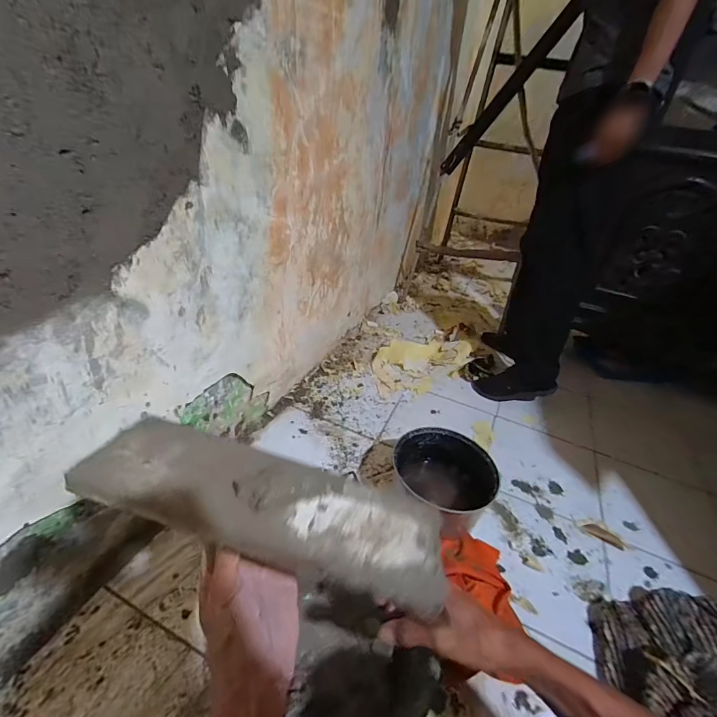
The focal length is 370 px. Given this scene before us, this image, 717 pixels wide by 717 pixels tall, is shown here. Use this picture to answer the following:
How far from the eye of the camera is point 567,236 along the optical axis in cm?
119.9

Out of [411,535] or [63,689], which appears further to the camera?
[63,689]

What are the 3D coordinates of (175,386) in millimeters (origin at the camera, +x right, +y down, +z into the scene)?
(-350, 53, 712)

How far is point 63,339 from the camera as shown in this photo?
48.8 cm

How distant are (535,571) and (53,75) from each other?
44.03 inches

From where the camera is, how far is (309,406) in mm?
1168

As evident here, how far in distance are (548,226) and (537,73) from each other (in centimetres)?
56.3

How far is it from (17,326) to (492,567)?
868mm

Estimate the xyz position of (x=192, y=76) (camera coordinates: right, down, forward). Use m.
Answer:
(-0.239, -0.408, 0.536)

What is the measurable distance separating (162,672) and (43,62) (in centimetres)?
84.2

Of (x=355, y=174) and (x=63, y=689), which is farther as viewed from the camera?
(x=355, y=174)

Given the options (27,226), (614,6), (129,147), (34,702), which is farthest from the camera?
(614,6)

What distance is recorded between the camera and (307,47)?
740mm

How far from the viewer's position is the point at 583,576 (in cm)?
81.6

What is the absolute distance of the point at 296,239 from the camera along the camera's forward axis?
928mm

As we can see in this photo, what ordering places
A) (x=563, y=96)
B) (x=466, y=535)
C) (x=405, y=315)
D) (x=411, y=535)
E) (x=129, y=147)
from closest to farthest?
(x=411, y=535), (x=129, y=147), (x=466, y=535), (x=563, y=96), (x=405, y=315)

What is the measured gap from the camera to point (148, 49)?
47.1cm

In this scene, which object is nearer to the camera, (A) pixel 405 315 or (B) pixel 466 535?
(B) pixel 466 535

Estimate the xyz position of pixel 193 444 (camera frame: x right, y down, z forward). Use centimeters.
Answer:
(-16.0, 8.4, 36.1)

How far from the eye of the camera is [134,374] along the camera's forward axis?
2.015 feet

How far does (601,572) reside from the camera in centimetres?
82.9

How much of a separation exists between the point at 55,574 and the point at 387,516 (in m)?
0.652

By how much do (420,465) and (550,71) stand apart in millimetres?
1391
